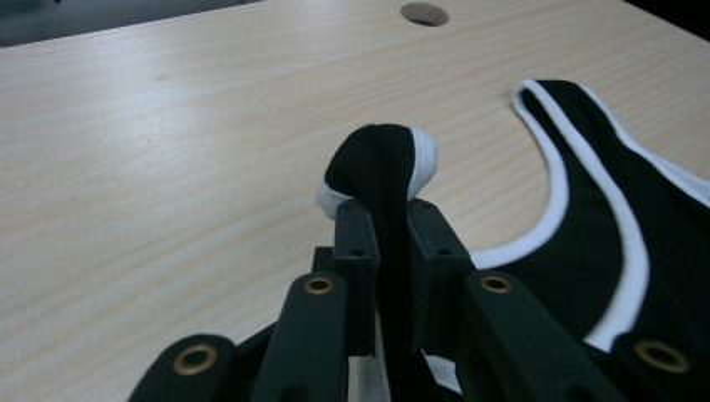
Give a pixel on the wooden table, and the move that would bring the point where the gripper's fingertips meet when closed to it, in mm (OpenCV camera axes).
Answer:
(169,151), offset (-127, -39, 117)

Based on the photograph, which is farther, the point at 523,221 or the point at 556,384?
the point at 523,221

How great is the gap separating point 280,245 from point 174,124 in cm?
12.1

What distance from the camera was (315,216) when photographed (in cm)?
21.1

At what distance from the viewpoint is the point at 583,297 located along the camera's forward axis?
0.191 m

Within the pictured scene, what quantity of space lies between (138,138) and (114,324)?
123 millimetres

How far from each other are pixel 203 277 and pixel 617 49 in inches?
17.31

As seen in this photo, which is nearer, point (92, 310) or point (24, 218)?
point (92, 310)

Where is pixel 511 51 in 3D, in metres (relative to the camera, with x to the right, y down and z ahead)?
(0.150, -0.145, 0.348)

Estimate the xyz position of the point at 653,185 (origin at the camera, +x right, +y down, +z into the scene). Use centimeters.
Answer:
(19.9, -1.1, 24.0)

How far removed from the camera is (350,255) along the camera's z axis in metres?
0.080

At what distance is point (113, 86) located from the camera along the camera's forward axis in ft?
0.863

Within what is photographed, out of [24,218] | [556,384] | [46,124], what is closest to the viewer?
[556,384]

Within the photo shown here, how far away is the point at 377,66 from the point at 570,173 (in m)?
0.172

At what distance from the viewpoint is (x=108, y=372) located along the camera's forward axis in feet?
0.504

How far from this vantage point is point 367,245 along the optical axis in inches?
3.33

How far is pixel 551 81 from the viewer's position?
0.298m

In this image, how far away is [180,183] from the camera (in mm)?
216
